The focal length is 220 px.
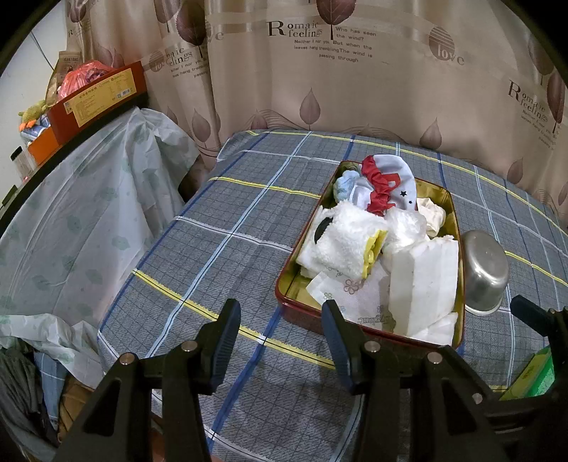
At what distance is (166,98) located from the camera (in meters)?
0.52

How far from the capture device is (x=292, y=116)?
476 millimetres

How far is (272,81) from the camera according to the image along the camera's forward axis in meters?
0.42

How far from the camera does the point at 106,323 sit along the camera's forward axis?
0.21m

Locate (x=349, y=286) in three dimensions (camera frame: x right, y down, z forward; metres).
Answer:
(0.065, 0.039, 0.196)

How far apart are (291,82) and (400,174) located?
366 millimetres

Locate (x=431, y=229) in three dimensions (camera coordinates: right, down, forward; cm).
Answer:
(17.8, -1.8, 21.1)

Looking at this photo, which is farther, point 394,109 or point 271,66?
point 271,66

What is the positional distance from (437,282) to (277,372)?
0.16m

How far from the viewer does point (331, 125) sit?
0.46 meters

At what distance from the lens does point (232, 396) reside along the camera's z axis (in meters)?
0.15

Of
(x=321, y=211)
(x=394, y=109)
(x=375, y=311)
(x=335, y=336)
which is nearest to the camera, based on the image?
(x=335, y=336)

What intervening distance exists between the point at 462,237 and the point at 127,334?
438 millimetres

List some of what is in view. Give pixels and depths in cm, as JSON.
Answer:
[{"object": "plaid tablecloth", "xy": [220, 227], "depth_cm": 30.0}]

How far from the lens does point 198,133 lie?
0.48 meters

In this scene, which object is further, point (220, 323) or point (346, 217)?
point (346, 217)

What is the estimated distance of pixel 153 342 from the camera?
0.20 metres

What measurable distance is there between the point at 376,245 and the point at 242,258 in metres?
0.15
